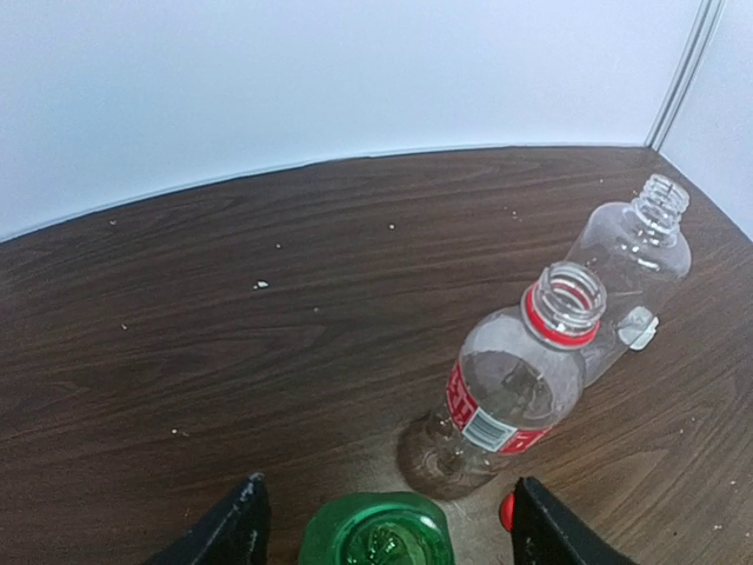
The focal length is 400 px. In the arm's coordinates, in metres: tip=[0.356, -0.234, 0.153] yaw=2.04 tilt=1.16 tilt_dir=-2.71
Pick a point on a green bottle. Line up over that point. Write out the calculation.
Green bottle: pixel (367, 529)
Spot straight below the gripper: (391, 499)
Gap right in the image ≈ -0.006 m
Gap up in the image ≈ -0.009 m
Image right, in the arm's axes = (cos(yaw), sin(yaw)) = (cos(2.04), sin(2.04)) = (-0.452, 0.892)
Image up, in the arm's axes = (-sin(yaw), cos(yaw)) = (-0.892, -0.452)
Move = gap right · image right + gap up · image up = -0.006 · (-0.452, 0.892) + (-0.009) · (-0.892, -0.452) = (0.011, -0.001) m
Goal = tip + move = (0.356, -0.234) + (0.011, -0.001) = (0.367, -0.235) m
Length of the move = √(0.011² + (-0.001)²) = 0.011 m
Lined up before the move (within 0.02 m)? 0.011 < 0.02, so yes
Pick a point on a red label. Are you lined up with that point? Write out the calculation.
Red label: pixel (461, 405)
Spot straight below the gripper: (391, 499)
Gap right in the image ≈ 0.038 m
Gap up in the image ≈ 0.057 m
Image right, in the arm's axes = (cos(yaw), sin(yaw)) = (cos(2.04), sin(2.04)) = (-0.452, 0.892)
Image up, in the arm's axes = (-sin(yaw), cos(yaw)) = (-0.892, -0.452)
Move = gap right · image right + gap up · image up = 0.038 · (-0.452, 0.892) + 0.057 · (-0.892, -0.452) = (-0.068, 0.008) m
Goal = tip + move = (0.356, -0.234) + (-0.068, 0.008) = (0.288, -0.226) m
Length of the move = √((-0.068)² + 0.008²) = 0.068 m
Lined up (within 0.02 m)? 0.068 ≥ 0.02, so no
